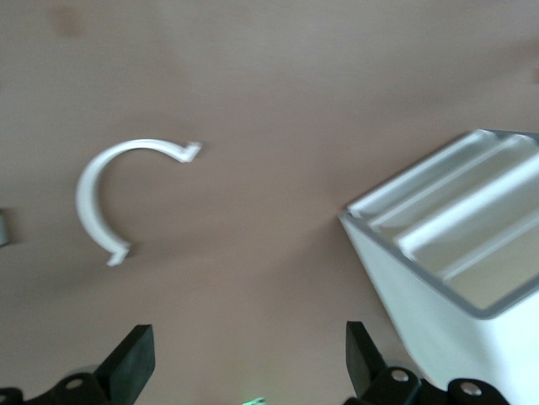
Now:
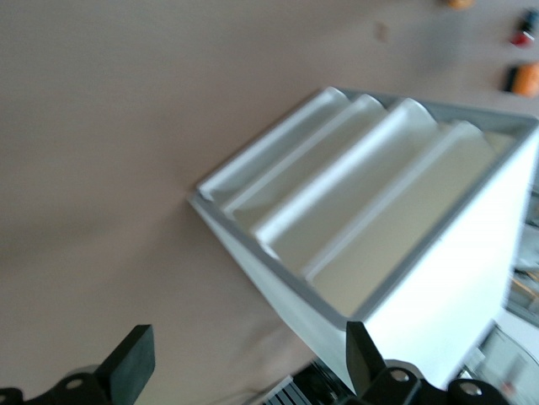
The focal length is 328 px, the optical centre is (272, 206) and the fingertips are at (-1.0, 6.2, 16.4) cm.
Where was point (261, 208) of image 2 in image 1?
[403, 226]
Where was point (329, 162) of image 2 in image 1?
[472, 188]
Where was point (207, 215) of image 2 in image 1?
[354, 228]
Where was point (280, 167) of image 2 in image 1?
[423, 193]
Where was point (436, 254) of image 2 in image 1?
out of view
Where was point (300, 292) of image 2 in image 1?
[437, 287]
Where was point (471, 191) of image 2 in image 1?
out of view
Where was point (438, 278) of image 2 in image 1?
out of view
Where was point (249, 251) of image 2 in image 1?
[390, 255]
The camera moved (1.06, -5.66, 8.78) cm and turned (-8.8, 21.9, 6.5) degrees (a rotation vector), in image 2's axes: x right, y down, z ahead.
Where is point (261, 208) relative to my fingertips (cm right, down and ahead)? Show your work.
Match in image 1: (403, 226)
Lens distortion: small
With the camera's turn undone = (403, 226) rotated by (8.8, -21.9, -6.5) degrees = (270, 168)
Shift in y = 168 - 208 = -40 px
Pixels from centre = 168 - 206 = -38 px
Depth = (focal length · move down - pixels from centre · move ahead) / shift = (328 · (-5.66) - (-38) · 8.78) / (-40) = (-1856.48 - (-333.64)) / (-40) = -1522.84 / (-40) = 38.1 cm
Right of the camera = (x - centre x) · depth / focal length = (261 - 272) · 38.1 / 328 = -1.3 cm
Down from the camera = (y - centre y) · depth / focal length = (208 - 206) · 38.1 / 328 = 0.2 cm
Offset = (right, down, depth) - fingertips = (-1.3, 0.2, 38.1) - (-1.0, 6.2, 16.4) = (-0.3, -6.0, 21.7) cm
Between the fingers? no
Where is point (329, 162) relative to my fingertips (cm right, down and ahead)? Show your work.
Match in image 1: (472, 188)
Lens distortion: small
With the camera's turn undone = (472, 188) rotated by (8.8, -21.9, -6.5) degrees = (324, 129)
Shift in y = 129 - 162 = -33 px
Pixels from centre = 129 - 206 = -77 px
Depth = (focal length · move down - pixels from centre · move ahead) / shift = (328 · (-5.66) - (-77) · 8.78) / (-33) = (-1856.48 - (-676.06)) / (-33) = -1180.42 / (-33) = 35.8 cm
Right of the camera = (x - centre x) · depth / focal length = (329 - 272) · 35.8 / 328 = 6.2 cm
Down from the camera = (y - centre y) · depth / focal length = (162 - 206) · 35.8 / 328 = -4.8 cm
Offset = (right, down, depth) - fingertips = (6.2, -4.8, 35.8) - (-1.0, 6.2, 16.4) = (7.2, -11.0, 19.4) cm
Between the fingers? no
